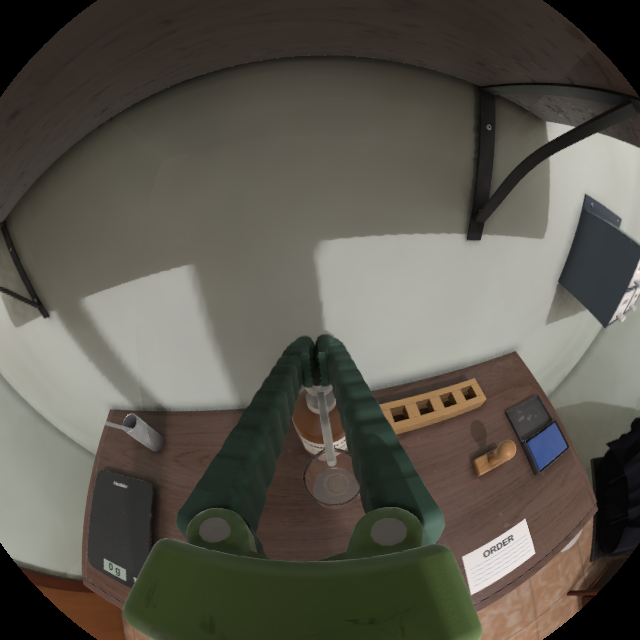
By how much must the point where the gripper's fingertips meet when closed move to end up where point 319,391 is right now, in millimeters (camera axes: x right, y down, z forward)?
(3, 35, -5)

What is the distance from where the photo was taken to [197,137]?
5.47 inches

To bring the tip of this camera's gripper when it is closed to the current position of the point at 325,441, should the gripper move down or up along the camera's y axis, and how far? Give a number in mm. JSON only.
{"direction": "down", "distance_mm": 71}

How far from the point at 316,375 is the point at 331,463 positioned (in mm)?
90

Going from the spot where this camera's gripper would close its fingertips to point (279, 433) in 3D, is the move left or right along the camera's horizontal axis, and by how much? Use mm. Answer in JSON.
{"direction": "left", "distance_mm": 17}

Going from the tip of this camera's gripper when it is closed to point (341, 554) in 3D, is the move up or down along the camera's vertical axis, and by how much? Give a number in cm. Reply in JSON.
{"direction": "down", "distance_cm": 1.8}

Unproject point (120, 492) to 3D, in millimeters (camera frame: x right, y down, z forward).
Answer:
(-358, 309, 228)

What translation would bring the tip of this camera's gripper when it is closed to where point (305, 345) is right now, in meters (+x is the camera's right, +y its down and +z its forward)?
(-0.009, -0.013, -0.017)

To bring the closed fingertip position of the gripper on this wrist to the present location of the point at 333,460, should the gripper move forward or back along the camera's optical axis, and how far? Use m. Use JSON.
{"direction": "back", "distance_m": 0.057}

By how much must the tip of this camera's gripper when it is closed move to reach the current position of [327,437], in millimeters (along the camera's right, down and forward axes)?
(11, 68, -41)

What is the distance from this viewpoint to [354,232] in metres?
0.221

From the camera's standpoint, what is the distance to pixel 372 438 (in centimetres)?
8.4

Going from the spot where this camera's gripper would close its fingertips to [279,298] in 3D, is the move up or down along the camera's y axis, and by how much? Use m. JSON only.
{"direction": "up", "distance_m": 0.060}

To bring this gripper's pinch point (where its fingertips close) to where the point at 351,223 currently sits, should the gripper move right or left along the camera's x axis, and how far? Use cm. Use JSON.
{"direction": "right", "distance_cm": 3.5}

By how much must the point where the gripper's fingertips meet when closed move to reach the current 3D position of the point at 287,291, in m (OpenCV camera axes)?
(-0.032, -0.068, 0.025)

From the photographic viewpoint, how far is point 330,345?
213mm

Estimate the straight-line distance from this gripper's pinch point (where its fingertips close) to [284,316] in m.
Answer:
0.073

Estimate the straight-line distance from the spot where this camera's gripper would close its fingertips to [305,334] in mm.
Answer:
74
